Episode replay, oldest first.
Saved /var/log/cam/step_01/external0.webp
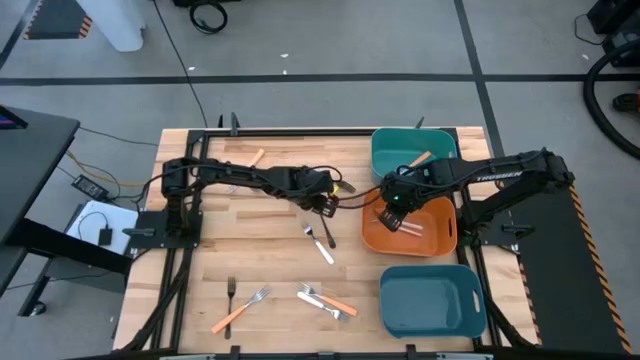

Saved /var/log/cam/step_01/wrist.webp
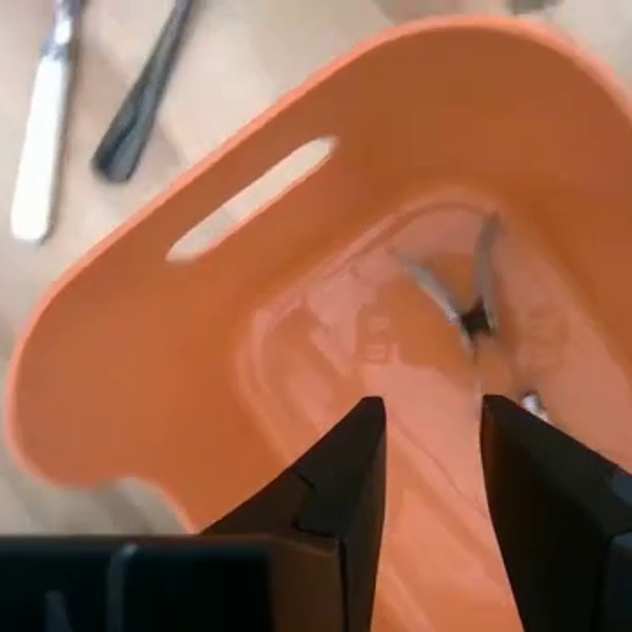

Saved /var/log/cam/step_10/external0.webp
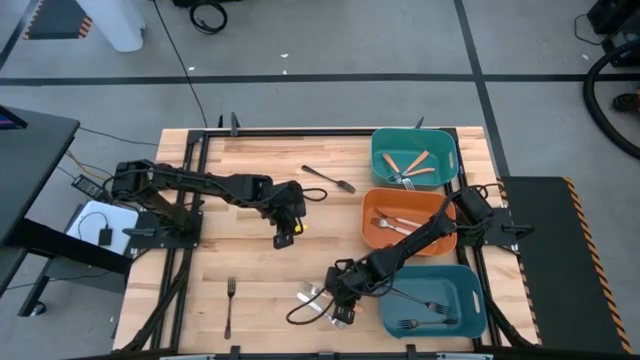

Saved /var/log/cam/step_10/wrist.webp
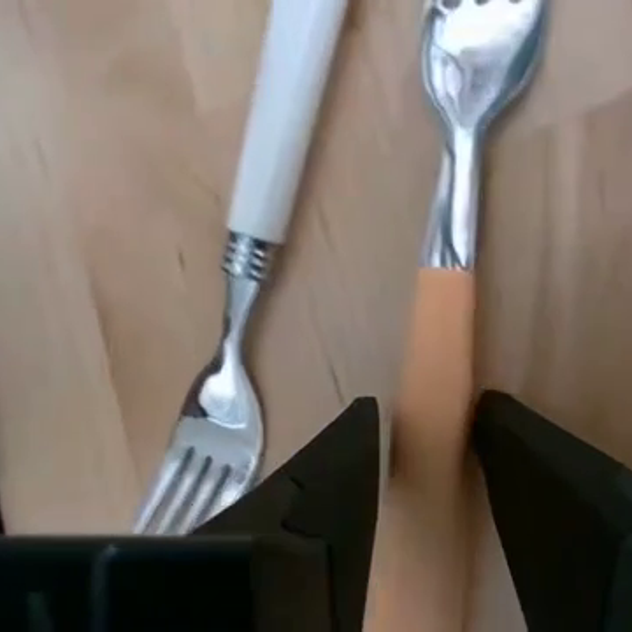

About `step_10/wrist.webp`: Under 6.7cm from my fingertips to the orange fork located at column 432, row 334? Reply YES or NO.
YES
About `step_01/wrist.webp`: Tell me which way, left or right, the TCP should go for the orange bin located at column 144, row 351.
left
